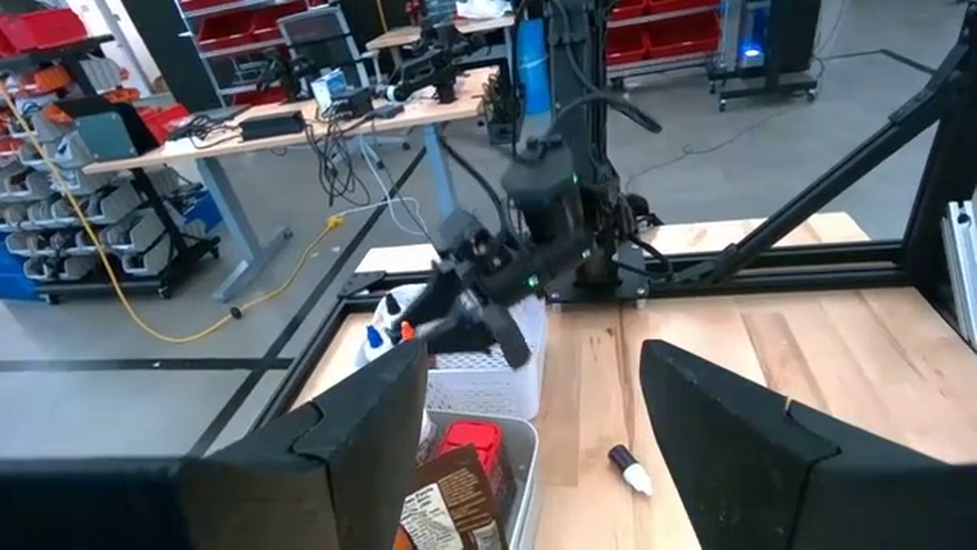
Operator: Measure the sideways offset of the blue cap from the jaws. Roughly is fine.
Robot: 13 cm left.
Operator: Is the blue cap beyond where the jaws end up after a 24 cm advance along their pointing direction? (yes/no)
Robot: Yes.
